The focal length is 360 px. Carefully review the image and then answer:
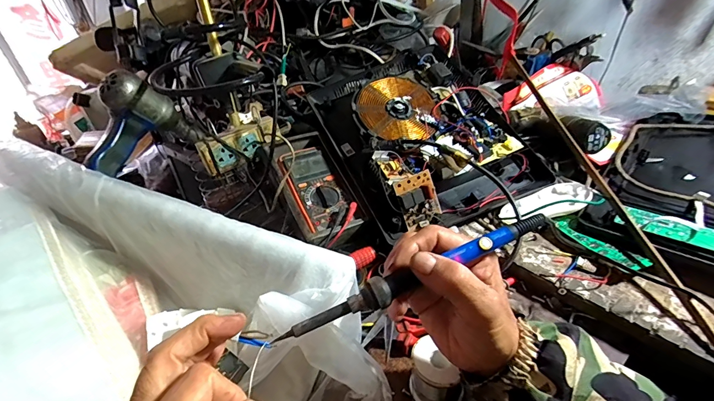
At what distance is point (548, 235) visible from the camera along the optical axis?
495 millimetres

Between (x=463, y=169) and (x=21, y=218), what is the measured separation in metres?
0.562

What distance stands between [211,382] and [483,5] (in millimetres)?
941

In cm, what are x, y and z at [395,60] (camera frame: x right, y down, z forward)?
(7.9, -28.3, 72.5)

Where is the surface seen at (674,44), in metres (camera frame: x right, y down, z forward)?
(0.648, -0.318, 0.731)

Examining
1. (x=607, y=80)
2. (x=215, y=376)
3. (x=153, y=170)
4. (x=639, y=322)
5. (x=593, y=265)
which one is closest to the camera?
(x=215, y=376)

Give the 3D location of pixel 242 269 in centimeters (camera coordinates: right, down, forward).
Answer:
(-11.7, 7.1, 36.5)

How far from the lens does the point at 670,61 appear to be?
751 millimetres

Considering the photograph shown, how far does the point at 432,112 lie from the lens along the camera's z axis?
2.037 ft

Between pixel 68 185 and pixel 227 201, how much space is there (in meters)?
0.235

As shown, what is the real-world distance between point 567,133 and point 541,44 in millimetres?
394

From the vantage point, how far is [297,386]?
0.330m

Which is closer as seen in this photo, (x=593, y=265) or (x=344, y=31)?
(x=593, y=265)

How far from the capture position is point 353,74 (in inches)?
33.70

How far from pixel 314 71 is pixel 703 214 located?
773mm

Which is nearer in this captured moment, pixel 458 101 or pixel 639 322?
pixel 639 322

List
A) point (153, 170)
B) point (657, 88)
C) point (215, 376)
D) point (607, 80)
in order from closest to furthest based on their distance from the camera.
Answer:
point (215, 376), point (657, 88), point (607, 80), point (153, 170)

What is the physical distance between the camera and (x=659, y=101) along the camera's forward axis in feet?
2.052

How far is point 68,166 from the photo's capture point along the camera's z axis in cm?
45.5

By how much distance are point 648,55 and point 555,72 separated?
0.697ft

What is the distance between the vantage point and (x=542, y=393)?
0.248 meters

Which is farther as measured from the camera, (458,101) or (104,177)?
(458,101)

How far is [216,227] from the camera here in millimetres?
379
